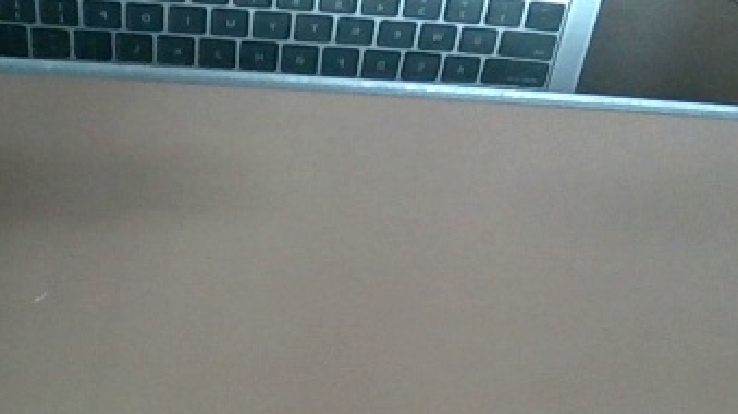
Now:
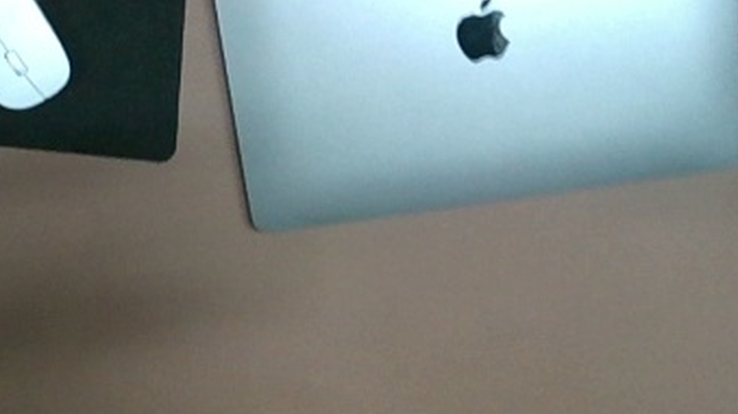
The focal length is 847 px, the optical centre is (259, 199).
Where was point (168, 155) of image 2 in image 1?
out of view
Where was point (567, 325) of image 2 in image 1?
[339, 117]
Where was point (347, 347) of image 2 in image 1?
[32, 91]
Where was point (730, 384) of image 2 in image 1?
[525, 231]
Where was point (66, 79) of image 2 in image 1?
out of view
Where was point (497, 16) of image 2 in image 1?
out of view
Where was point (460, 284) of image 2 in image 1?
hidden
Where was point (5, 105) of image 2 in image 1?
out of view
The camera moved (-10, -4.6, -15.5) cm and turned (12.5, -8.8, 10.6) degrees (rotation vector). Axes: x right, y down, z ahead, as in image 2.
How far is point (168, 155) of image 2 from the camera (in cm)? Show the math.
Same point in image 1: out of view, so can't triangulate
Estimated depth ~ 52.5 cm
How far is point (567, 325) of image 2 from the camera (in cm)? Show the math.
Same point in image 1: (339, 117)
Lens distortion: small
With the camera's turn undone = (339, 117) rotated by (-12.5, 8.8, -10.6) degrees = (473, 276)
Disparity in x = 473 - 567 = -94 px
Pixels from centre = 473 - 259 = 214 px
Depth = (focal length * move right - pixels from centre * move ahead) / disparity = (847 * (-10) - 214 * (-15.5)) / (-94) = (-8470 - (-3317)) / (-94) = -5153 / (-94) = 54.8 cm
